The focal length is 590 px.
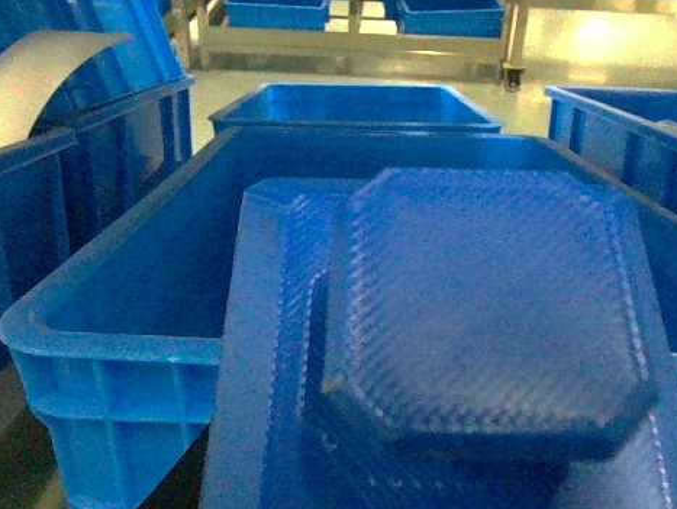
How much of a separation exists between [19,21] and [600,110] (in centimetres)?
69.4

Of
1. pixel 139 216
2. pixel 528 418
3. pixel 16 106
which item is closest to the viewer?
pixel 528 418

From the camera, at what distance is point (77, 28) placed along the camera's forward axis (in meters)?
0.65

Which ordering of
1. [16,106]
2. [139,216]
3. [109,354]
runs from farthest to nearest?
1. [16,106]
2. [139,216]
3. [109,354]

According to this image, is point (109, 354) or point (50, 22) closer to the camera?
point (109, 354)

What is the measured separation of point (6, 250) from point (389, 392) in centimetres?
48.4

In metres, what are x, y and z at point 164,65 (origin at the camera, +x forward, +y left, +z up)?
(0.890, 0.260, 0.284)

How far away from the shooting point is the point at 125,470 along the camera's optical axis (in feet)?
0.71

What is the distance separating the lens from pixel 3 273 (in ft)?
1.51

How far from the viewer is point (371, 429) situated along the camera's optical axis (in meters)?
0.07

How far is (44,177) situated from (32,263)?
0.250ft

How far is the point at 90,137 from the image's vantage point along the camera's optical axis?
2.044 ft

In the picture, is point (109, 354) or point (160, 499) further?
point (109, 354)

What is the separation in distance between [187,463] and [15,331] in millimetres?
154

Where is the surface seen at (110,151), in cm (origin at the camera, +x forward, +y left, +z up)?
(69.0, 26.3, 12.0)

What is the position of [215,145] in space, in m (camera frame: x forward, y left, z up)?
(0.529, 0.110, 0.097)

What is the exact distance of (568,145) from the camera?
35.27 inches

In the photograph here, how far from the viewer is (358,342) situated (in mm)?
68

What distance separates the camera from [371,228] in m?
0.07

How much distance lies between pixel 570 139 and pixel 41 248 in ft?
2.43

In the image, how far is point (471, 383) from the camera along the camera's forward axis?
65 mm

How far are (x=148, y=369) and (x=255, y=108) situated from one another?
0.72 meters
